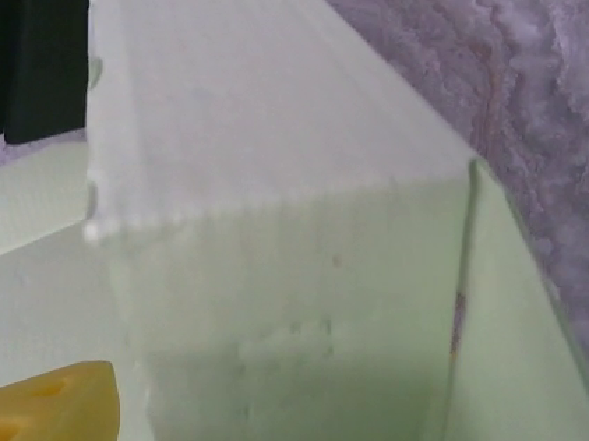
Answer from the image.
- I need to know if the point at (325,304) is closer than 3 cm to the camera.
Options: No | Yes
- No
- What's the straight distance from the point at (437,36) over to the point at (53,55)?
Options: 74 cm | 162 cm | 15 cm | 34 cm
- 15 cm
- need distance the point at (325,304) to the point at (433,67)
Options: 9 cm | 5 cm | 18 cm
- 18 cm
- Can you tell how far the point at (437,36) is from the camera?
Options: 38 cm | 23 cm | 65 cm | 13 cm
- 23 cm
